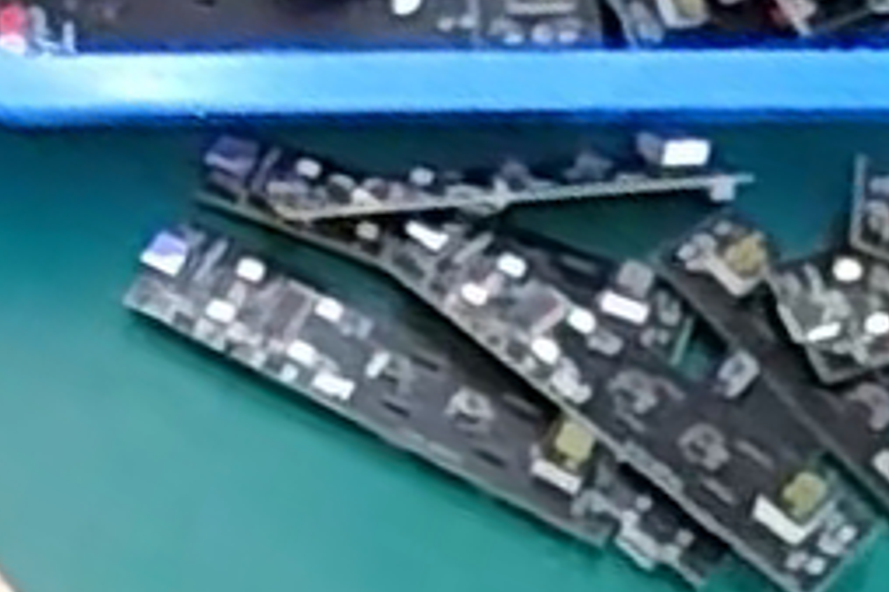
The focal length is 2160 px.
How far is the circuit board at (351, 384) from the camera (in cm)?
37.5
